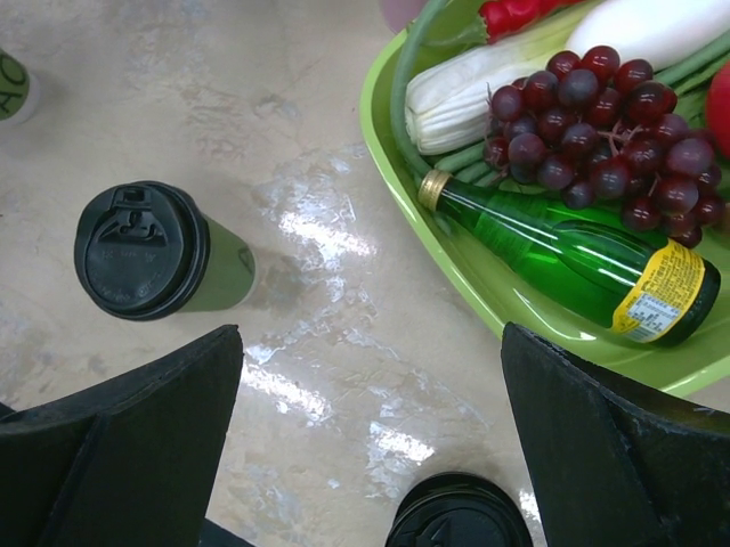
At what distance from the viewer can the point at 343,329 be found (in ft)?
1.18

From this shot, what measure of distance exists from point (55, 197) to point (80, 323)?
13.1 cm

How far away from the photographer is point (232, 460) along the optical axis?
0.36m

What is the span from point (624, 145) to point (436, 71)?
12.6 centimetres

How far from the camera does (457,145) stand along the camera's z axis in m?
0.32

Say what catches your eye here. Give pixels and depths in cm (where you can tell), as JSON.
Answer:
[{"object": "black lid", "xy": [462, 519], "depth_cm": 27.7}, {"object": "tray", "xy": [491, 286]}]

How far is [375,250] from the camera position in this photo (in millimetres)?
361

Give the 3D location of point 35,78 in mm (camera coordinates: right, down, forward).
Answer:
(-348, -208, 456)

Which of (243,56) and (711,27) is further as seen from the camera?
(243,56)

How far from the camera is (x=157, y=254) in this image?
268mm

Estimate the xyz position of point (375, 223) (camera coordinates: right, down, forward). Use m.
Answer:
(0.001, -0.046, 0.364)

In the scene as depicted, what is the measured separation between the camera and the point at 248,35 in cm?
41.5

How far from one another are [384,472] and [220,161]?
299 millimetres

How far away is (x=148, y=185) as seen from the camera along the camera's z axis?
28.0cm

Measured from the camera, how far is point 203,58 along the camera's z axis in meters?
0.42

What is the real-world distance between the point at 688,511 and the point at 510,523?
0.797 feet

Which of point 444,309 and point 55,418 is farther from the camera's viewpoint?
point 444,309
